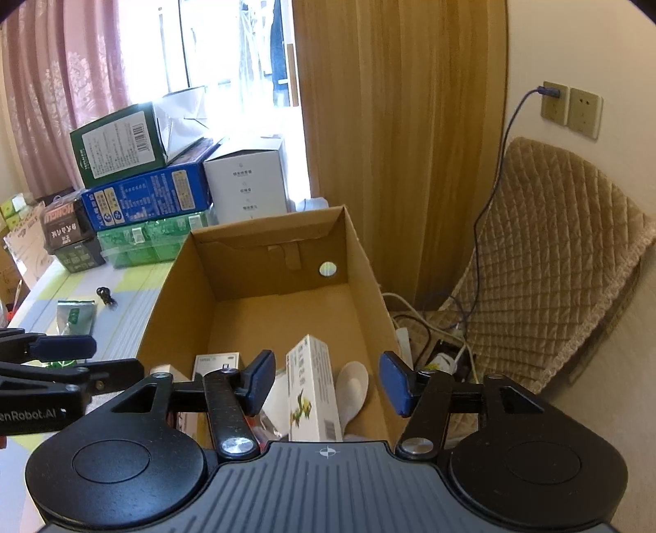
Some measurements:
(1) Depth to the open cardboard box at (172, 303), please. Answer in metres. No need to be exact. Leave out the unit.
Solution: 0.30
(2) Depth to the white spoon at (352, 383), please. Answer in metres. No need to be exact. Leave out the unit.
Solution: 0.33
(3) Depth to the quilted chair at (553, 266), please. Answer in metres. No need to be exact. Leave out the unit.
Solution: 0.46
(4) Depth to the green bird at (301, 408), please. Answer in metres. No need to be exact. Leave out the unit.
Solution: 0.24
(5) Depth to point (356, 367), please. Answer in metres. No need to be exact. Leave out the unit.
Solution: 0.34
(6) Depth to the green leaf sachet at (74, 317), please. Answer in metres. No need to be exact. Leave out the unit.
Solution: 0.39
